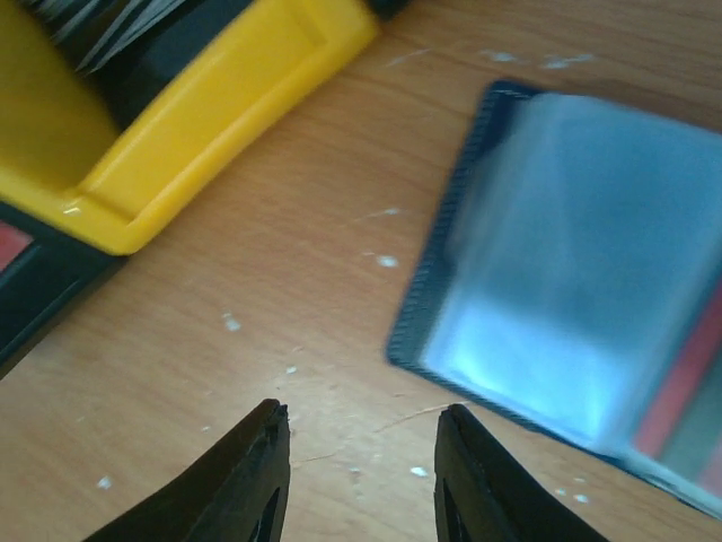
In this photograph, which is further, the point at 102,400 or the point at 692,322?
the point at 102,400

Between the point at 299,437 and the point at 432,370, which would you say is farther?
the point at 299,437

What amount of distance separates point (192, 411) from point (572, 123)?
18.7 cm

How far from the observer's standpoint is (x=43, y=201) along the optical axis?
13.5 cm

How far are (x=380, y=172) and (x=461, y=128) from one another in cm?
3.2

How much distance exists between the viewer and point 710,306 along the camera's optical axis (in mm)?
124

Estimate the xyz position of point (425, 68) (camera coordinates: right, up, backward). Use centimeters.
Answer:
(2.3, 7.0, -15.3)

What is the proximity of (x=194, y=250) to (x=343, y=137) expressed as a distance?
8.0 centimetres

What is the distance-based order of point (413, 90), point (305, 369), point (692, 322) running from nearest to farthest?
point (692, 322), point (413, 90), point (305, 369)

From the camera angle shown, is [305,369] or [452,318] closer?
[452,318]

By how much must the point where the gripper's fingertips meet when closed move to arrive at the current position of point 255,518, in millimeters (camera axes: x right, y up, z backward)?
(-19, -9, 22)

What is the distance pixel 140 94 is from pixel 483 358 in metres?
0.168

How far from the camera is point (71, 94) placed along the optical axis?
170 mm

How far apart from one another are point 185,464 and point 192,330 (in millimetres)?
63

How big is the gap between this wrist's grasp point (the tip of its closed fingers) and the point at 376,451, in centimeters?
8.4

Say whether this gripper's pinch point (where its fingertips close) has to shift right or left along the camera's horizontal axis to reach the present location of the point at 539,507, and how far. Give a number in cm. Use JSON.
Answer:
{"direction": "right", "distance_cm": 2.1}

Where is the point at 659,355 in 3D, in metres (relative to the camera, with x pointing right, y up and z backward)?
(0.088, -0.025, -0.128)

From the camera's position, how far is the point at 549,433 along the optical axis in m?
0.141

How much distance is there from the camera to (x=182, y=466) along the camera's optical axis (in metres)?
0.201

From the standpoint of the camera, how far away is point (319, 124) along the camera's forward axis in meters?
0.167

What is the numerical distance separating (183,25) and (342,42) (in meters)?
0.074

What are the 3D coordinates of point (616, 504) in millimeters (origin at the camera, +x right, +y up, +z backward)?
(85, -78, -145)

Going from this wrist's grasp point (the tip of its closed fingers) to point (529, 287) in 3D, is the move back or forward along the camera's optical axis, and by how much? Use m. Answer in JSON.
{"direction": "forward", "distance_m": 0.040}

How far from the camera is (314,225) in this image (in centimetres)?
17.1

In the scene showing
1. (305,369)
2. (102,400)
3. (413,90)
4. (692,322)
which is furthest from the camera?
(102,400)

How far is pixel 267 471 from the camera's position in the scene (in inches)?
3.00

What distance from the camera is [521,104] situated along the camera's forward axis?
13.5cm
